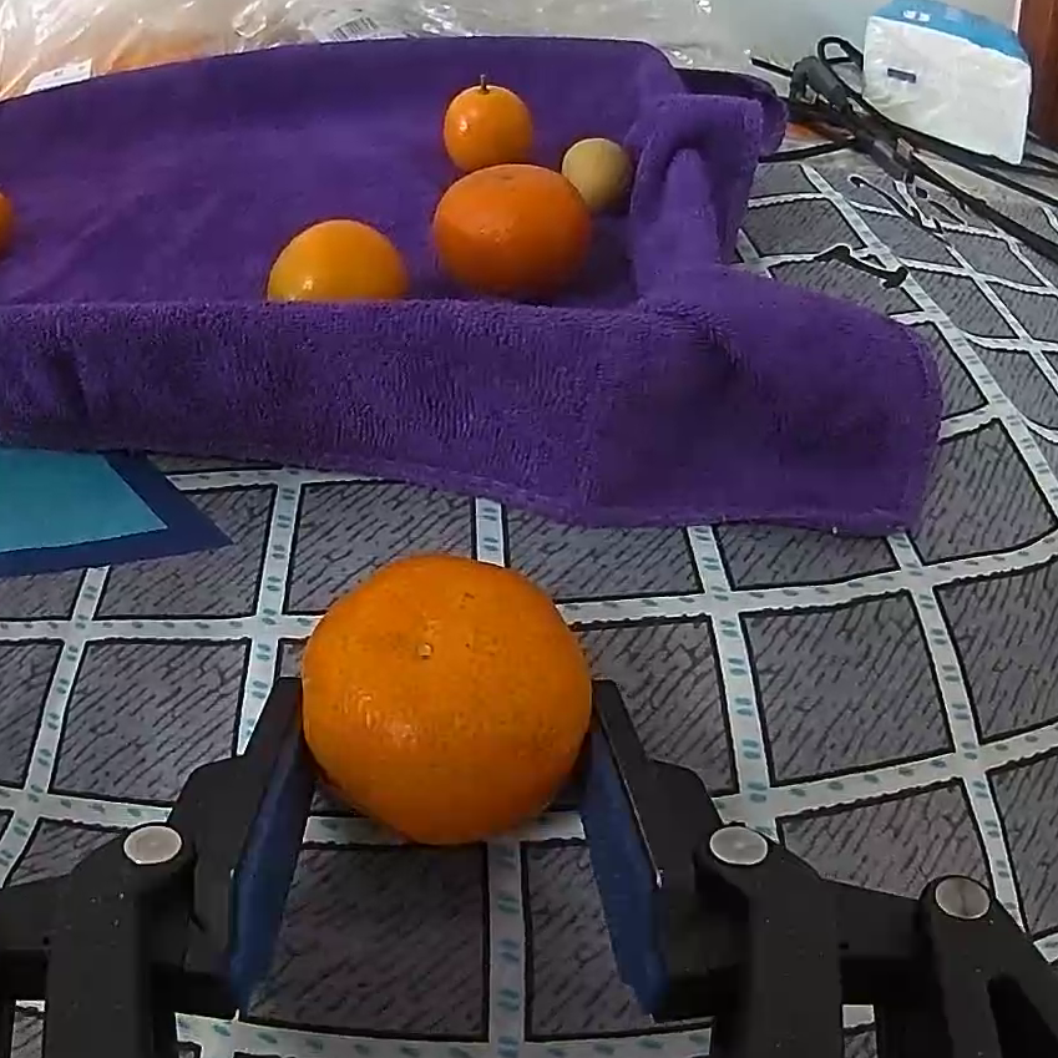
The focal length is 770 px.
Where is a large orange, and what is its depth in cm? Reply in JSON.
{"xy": [446, 677], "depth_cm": 9.8}
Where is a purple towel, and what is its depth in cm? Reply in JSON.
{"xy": [682, 390], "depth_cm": 13.7}
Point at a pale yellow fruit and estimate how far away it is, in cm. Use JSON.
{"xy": [600, 165], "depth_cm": 21.6}
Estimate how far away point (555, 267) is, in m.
0.185
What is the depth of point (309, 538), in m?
0.155
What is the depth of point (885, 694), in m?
0.118
